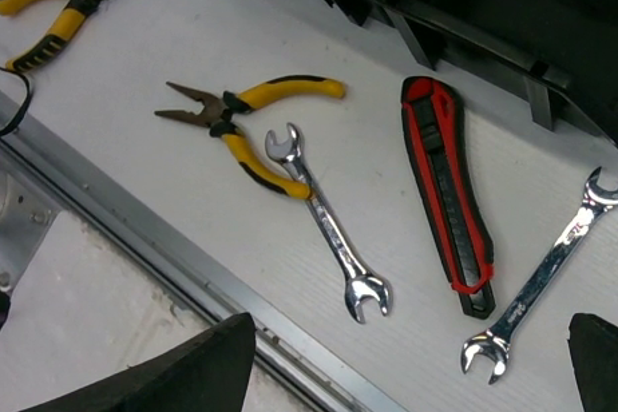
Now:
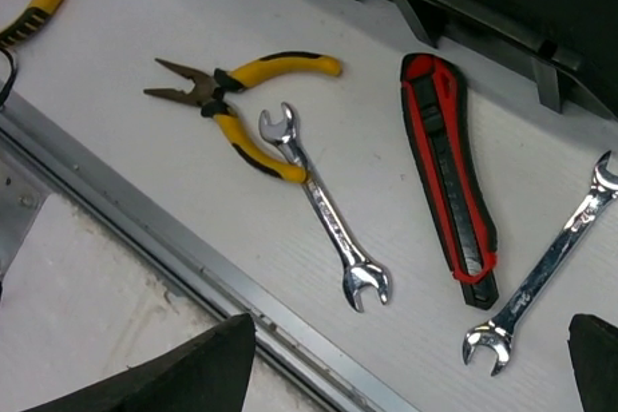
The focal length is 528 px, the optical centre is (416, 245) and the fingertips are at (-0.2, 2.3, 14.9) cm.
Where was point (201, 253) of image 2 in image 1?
[206, 268]
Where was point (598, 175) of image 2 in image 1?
[589, 190]
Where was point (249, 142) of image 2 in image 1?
[255, 160]
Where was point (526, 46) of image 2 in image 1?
[519, 66]
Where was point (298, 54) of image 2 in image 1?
[304, 77]
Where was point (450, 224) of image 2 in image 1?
[449, 237]
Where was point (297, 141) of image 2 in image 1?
[302, 159]
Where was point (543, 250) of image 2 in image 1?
[538, 262]
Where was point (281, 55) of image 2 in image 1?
[287, 78]
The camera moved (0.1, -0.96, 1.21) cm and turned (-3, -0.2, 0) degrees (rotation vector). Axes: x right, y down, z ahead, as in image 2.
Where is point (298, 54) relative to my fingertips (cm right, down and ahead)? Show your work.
Same point in image 1: (304, 77)
Lens distortion: small
Without the rotation = (304, 77) rotated by (3, 0.2, 0) degrees = (304, 46)
Disparity in y = 46 - 54 = -8 px, too small to triangulate
Depth ~ 34.3 cm
Right of the camera = (x - centre x) * depth / focal length = (298 - 416) * 34.3 / 528 = -7.7 cm
Down from the camera = (y - centre y) * depth / focal length = (54 - 245) * 34.3 / 528 = -12.4 cm
Offset = (right, down, depth) - fingertips = (-7.7, -12.4, 34.3) - (-0.2, 2.3, 14.9) = (-7.5, -14.7, 19.4) cm
Between the fingers? no
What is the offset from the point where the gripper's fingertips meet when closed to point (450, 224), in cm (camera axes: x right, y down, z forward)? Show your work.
Same point in image 1: (449, 237)
Lens distortion: small
Without the rotation = (449, 237) rotated by (3, 0.2, 0) degrees = (451, 209)
Disparity in y = 209 - 224 = -15 px
Pixels from centre = 209 - 245 = -36 px
Depth = (focal length * move down - pixels from centre * move ahead) / disparity = (528 * (-0.96) - (-36) * 1.21) / (-15) = (-506.88 - (-43.56)) / (-15) = -463.32 / (-15) = 30.9 cm
Right of the camera = (x - centre x) * depth / focal length = (450 - 416) * 30.9 / 528 = 2.0 cm
Down from the camera = (y - centre y) * depth / focal length = (224 - 245) * 30.9 / 528 = -1.2 cm
Offset = (right, down, depth) - fingertips = (2.0, -1.2, 30.9) - (-0.2, 2.3, 14.9) = (2.2, -3.5, 16.0) cm
Between the fingers? no
